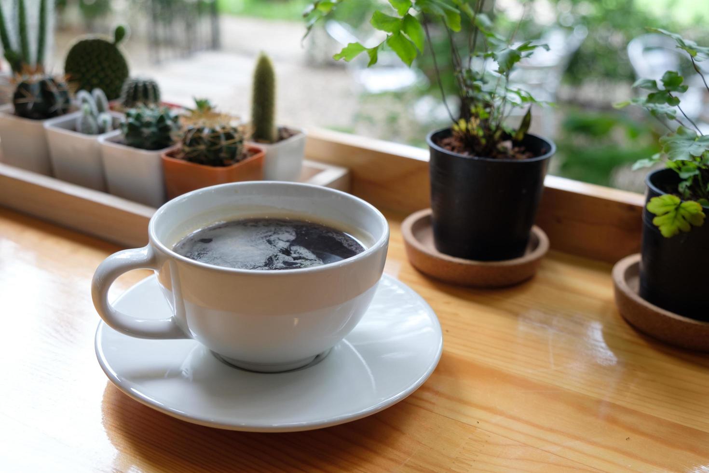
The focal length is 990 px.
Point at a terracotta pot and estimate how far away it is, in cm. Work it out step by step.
Location: (208, 174)
Edges: (165, 176), (263, 165)
Size in the image = √((263 - 165)² + (176 - 165)²) = 99 px
True size ≈ 6.9 cm
Depth = focal length · true size / size in the image = 990 · 6.9 / 99 = 69.0 cm
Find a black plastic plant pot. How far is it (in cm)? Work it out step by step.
Location: (485, 199)
Edges: (434, 242), (552, 143)
Size in the image = √((552 - 434)² + (242 - 143)²) = 154 px
True size ≈ 10.1 cm
Depth = focal length · true size / size in the image = 990 · 10.1 / 154 = 64.9 cm
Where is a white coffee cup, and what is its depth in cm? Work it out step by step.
Location: (253, 294)
Edges: (91, 292), (383, 267)
Size in the image = √((383 - 91)² + (292 - 267)²) = 293 px
True size ≈ 15.1 cm
Depth = focal length · true size / size in the image = 990 · 15.1 / 293 = 51.0 cm
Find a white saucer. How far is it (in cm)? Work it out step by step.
Location: (286, 394)
Edges: (107, 374), (439, 357)
Size in the image = √((439 - 107)² + (374 - 357)²) = 332 px
True size ≈ 17.7 cm
Depth = focal length · true size / size in the image = 990 · 17.7 / 332 = 52.8 cm
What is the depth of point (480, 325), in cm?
61.9
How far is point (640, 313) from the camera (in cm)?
61.3
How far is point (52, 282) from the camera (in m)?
0.638
